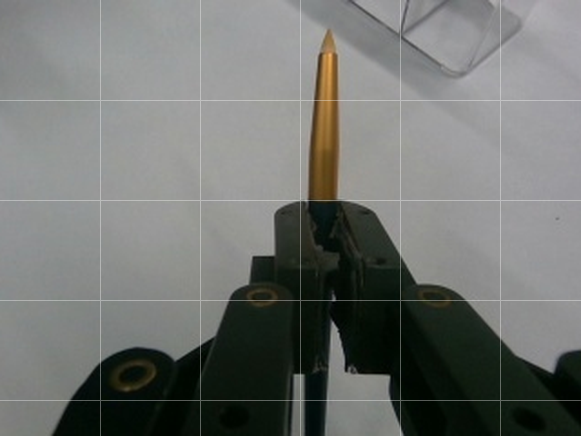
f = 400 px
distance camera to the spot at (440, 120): 0.206 m
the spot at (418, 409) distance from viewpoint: 0.064 m
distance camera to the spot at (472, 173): 0.194 m
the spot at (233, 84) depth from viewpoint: 0.224 m
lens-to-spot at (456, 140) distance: 0.201 m
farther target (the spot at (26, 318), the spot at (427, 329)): The spot at (26, 318)
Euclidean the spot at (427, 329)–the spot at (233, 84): 0.194 m
